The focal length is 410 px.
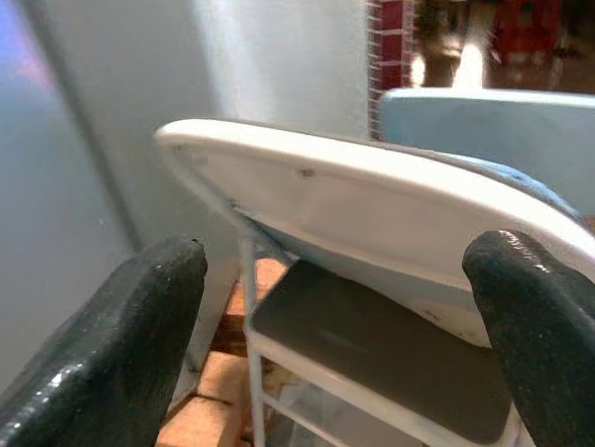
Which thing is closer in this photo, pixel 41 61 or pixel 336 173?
pixel 336 173

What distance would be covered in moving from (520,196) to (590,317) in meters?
0.175

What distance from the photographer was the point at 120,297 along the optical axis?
6.8 cm

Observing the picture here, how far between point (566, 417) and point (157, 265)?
7.6 cm

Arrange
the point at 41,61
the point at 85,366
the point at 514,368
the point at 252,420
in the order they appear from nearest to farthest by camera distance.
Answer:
1. the point at 85,366
2. the point at 514,368
3. the point at 41,61
4. the point at 252,420

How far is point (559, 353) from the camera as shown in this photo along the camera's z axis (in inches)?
2.64

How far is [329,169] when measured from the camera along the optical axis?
291mm

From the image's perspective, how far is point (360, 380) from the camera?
0.504 metres

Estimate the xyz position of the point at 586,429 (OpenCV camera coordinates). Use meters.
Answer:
(0.045, 0.032, 0.061)

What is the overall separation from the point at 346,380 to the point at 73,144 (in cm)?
45.7

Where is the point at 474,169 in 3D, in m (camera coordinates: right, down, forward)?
(0.107, -0.033, 0.245)

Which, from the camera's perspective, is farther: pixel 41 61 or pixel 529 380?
pixel 41 61

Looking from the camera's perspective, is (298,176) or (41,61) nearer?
(298,176)

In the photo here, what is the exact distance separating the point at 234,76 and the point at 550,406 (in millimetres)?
838

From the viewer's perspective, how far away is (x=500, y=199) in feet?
0.730

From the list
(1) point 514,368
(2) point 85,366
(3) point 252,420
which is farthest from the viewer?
(3) point 252,420

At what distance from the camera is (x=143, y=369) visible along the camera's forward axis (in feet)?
0.228

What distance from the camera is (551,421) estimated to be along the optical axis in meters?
0.070

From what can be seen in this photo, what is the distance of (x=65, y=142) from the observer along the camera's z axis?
0.504 m

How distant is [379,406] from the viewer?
482mm

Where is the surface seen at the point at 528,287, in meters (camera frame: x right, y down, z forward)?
(0.044, 0.012, 0.076)

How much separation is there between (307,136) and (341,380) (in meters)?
0.338

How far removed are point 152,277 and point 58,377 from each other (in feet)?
0.074
